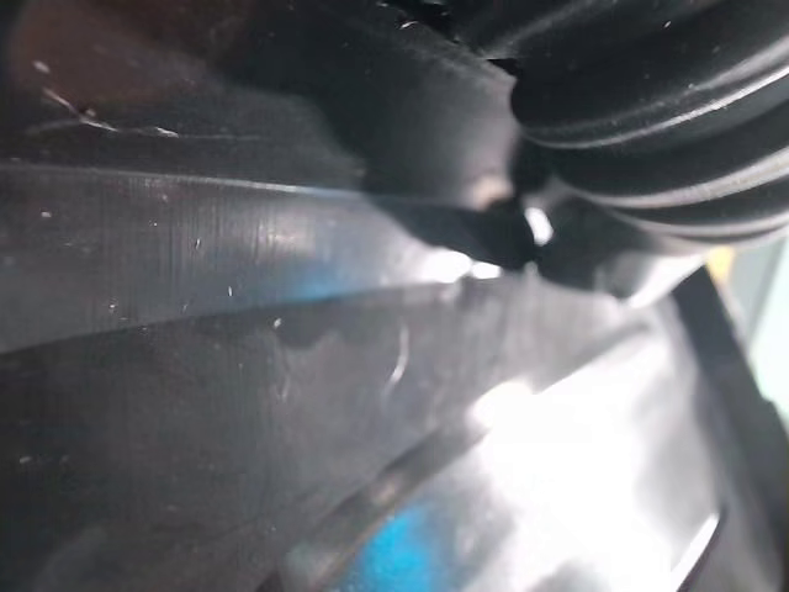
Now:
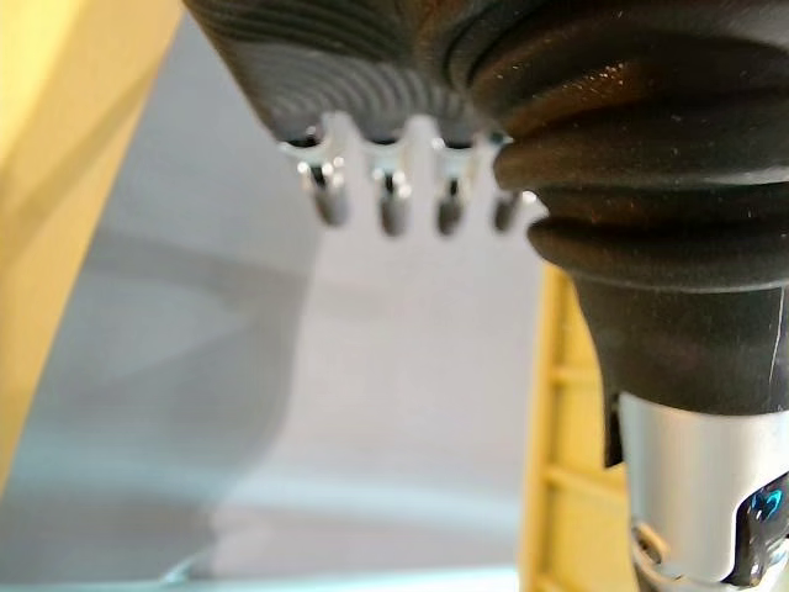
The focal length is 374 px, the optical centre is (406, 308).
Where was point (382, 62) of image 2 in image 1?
moved
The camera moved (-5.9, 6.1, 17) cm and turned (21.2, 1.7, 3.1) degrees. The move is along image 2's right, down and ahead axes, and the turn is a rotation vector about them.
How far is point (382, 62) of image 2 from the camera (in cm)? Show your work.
Same point in image 1: it moved, so can't triangulate
Depth by eye ≈ 6.8 cm
